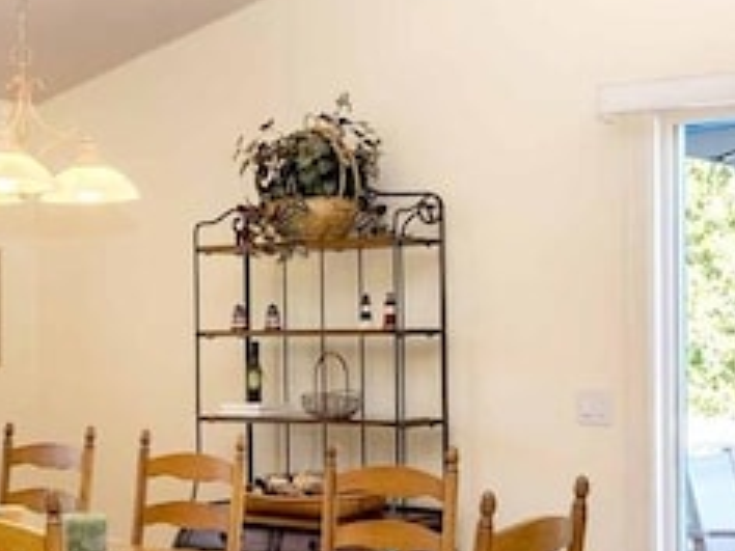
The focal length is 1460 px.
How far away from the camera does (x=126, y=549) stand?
12.8 feet

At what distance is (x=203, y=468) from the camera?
13.4ft

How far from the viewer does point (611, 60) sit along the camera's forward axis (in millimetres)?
4890

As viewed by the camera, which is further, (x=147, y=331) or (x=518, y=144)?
(x=147, y=331)

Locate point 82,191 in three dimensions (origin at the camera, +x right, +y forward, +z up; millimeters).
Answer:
(-673, 3426, 199)

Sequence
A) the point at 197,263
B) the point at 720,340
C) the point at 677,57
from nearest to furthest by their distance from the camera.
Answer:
1. the point at 677,57
2. the point at 197,263
3. the point at 720,340

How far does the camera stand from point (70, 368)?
627 cm

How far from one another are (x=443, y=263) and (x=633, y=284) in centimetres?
70

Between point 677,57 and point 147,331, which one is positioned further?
point 147,331

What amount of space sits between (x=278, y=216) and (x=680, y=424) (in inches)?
59.4

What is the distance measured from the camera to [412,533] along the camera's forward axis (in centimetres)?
365

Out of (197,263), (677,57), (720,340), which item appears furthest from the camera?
(720,340)

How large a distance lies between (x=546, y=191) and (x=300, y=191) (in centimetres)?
83

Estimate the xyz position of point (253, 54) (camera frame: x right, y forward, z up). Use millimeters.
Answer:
(-445, 5713, 853)

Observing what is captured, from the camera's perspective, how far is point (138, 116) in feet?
19.8

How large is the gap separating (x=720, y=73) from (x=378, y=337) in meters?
1.53

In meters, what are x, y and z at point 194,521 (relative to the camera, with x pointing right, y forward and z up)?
(-0.47, 3.95, -0.67)

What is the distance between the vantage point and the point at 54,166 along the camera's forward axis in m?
6.31

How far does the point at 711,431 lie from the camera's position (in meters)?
8.24

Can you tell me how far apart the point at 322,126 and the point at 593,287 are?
1.10 meters

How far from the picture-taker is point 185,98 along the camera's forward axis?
590 centimetres

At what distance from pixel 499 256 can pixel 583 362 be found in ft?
1.56
